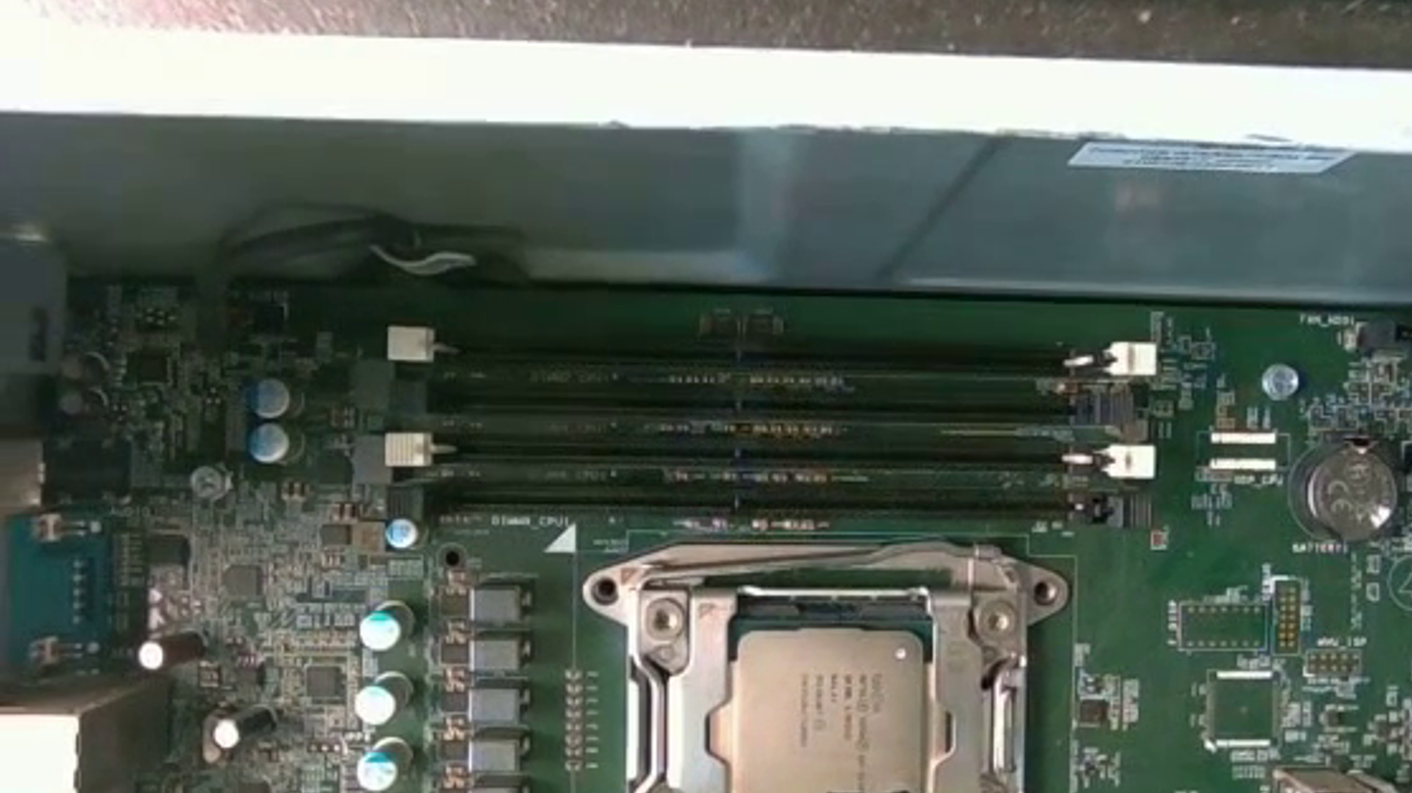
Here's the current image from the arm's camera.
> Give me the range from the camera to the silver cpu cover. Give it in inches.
8.1 inches
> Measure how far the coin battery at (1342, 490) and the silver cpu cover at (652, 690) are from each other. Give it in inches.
6.0 inches
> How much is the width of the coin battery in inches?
0.9 inches
